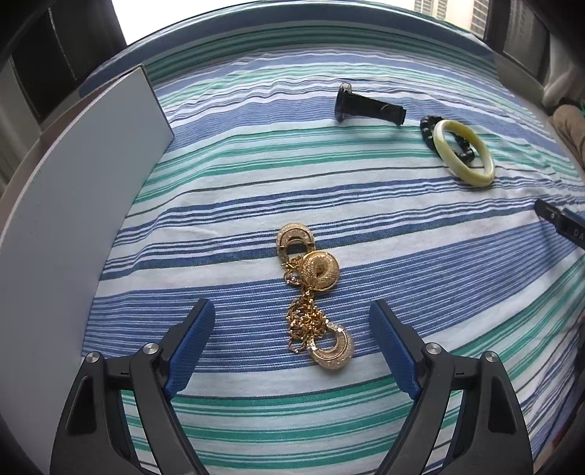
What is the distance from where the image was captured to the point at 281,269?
13.3cm

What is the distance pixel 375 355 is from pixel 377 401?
0.027 metres

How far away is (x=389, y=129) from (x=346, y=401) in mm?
230

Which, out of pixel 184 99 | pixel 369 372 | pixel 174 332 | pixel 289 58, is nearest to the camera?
pixel 174 332

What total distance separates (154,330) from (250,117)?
0.709 ft

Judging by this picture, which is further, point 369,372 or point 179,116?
point 179,116

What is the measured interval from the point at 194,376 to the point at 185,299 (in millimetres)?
48

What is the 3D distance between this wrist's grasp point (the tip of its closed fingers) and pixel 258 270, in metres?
0.027

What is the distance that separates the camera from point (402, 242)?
13.4cm

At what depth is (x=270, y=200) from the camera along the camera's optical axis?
6.14 inches

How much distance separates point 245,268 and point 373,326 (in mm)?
81

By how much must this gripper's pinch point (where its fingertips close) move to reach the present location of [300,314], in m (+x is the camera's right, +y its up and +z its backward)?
(0.005, -0.004, 0.013)

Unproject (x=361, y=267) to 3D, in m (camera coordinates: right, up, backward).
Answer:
(0.042, -0.015, -0.129)

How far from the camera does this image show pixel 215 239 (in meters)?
0.144

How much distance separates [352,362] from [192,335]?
8.2 cm

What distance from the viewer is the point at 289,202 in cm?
15.4

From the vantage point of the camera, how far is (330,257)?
0.412 ft

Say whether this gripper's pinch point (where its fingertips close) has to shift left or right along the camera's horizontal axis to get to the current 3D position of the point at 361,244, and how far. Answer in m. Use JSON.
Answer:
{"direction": "right", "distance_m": 0.044}

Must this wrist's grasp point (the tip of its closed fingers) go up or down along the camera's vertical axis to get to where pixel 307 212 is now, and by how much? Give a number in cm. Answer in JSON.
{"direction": "up", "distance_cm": 5.5}

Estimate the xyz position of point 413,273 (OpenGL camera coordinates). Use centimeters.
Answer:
(7.6, -1.9, -12.4)

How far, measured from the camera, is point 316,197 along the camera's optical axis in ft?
0.508

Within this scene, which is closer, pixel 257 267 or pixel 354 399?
pixel 354 399

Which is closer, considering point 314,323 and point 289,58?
point 314,323

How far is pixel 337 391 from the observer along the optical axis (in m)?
0.099

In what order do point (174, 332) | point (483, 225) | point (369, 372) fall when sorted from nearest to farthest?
point (174, 332)
point (369, 372)
point (483, 225)

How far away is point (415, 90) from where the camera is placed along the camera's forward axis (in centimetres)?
23.8

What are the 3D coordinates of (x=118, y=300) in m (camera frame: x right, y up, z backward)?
(-0.127, -0.042, -0.127)
